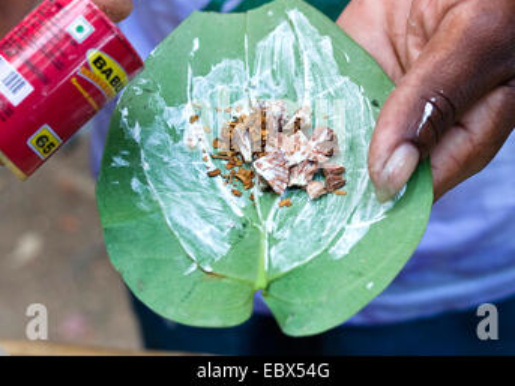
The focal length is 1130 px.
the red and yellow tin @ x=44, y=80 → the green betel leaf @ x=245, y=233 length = 9 centimeters
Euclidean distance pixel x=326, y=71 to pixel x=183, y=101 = 6 centimeters
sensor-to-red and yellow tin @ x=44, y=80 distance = 39 centimeters
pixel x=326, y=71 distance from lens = 46 centimeters
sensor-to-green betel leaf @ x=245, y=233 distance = 42 centimeters
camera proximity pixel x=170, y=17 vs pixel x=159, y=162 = pixel x=159, y=162
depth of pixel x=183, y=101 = 46 centimeters
